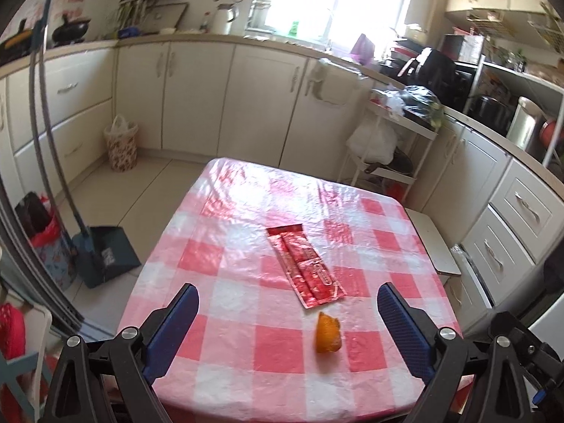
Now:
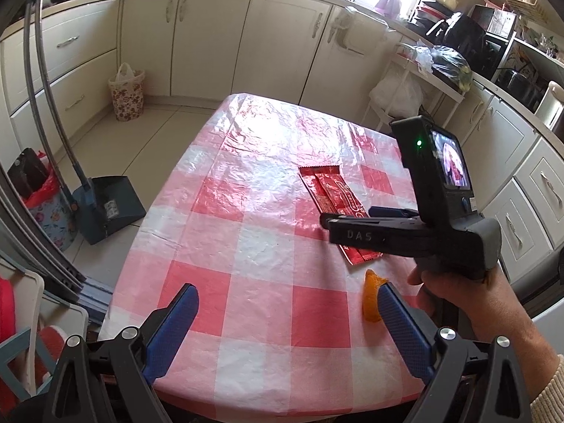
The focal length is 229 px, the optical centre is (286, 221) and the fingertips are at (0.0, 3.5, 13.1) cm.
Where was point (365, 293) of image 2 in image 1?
[318, 330]
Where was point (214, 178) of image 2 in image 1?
[195, 241]
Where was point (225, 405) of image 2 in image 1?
[201, 412]
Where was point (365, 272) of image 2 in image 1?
[318, 313]
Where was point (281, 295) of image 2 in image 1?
[246, 332]
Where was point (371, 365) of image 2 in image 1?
[323, 388]
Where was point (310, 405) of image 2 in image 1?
[268, 416]
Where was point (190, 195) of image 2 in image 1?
[177, 254]
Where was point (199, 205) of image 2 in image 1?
[184, 262]
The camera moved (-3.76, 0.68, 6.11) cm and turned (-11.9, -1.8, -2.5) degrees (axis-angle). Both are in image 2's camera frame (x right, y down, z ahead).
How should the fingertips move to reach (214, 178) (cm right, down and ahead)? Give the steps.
Match in image 1: (195, 241)
Lens distortion: too large to triangulate
Depth ≈ 26.0 cm
Right of the camera ≈ -8.6 cm
Down from the camera ≈ -5.1 cm
From the fingertips = (right, down, depth) - fingertips = (-8.6, -5.1, 26.0) - (0.0, 3.5, 13.1) = (-8.6, -8.6, 12.9) cm
Would closing now pinch that exact spot? no
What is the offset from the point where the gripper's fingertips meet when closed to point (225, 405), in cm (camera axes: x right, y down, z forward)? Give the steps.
Match in image 1: (201, 412)
Lens distortion: too large to triangulate
Depth ≈ 12.2 cm
Right of the camera ≈ -4.4 cm
Down from the camera ≈ 13.3 cm
From the fingertips = (right, down, depth) - fingertips = (-4.4, 13.3, 12.2) - (0.0, 3.5, 13.1) = (-4.4, 9.8, -0.9) cm
Would closing now pinch that exact spot? no
